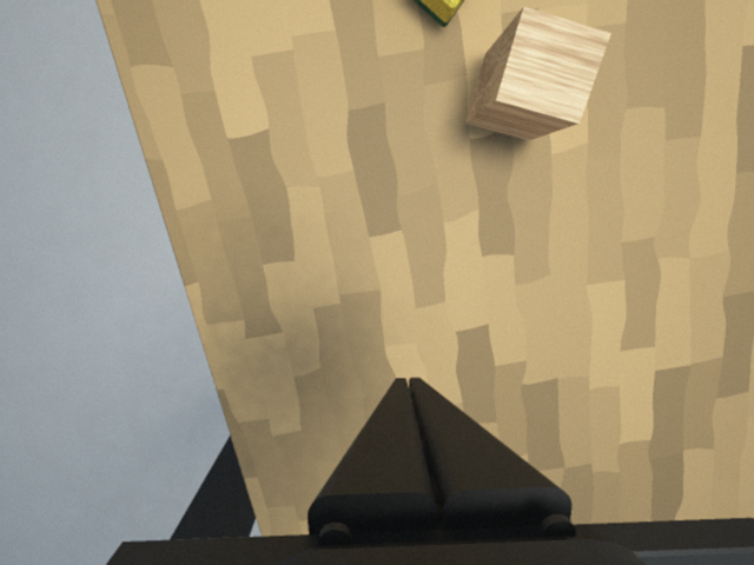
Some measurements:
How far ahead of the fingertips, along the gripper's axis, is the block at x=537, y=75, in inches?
4.4 in in the pointing direction.
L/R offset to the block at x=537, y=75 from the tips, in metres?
Just about 0.082 m right.
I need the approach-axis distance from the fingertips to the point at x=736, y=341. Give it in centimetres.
Roughly 18.3 cm ahead of the tips.
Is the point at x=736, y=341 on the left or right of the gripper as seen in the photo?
Looks like right.
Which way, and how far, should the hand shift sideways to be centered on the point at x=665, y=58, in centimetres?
It's 20.2 cm right.
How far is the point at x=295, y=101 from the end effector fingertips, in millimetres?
roughly 230 mm
